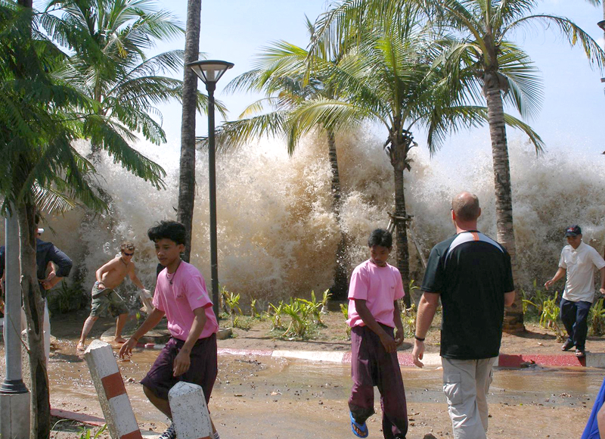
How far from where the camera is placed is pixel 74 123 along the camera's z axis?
4.32m

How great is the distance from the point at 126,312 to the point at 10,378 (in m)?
5.52

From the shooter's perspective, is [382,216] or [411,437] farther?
[382,216]

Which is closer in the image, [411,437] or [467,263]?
[467,263]

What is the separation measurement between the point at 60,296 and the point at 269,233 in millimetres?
5642

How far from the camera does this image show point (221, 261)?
16.2m

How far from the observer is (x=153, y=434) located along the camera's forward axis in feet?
16.2

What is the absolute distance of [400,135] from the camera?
41.5 ft

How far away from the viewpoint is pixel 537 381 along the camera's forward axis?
24.5ft

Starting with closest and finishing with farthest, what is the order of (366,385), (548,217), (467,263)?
1. (467,263)
2. (366,385)
3. (548,217)

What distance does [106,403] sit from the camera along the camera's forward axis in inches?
152

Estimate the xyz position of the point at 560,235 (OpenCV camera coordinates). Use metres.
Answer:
(6.43, 0.39, 15.30)

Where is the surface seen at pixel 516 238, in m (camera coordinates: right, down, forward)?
(5.30, 0.46, 15.16)

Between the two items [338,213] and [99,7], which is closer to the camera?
[99,7]

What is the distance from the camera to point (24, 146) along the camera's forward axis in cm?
392

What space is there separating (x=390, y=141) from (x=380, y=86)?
117cm

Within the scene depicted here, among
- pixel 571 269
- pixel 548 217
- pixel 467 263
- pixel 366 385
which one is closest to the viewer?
pixel 467 263

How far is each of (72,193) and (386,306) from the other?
8.61 feet

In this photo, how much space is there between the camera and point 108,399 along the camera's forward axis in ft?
12.6

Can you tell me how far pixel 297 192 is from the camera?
17.2 m

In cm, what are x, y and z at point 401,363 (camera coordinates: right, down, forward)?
(143, 208, 884)

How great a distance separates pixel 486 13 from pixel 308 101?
189 inches

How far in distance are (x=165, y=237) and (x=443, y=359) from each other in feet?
6.73
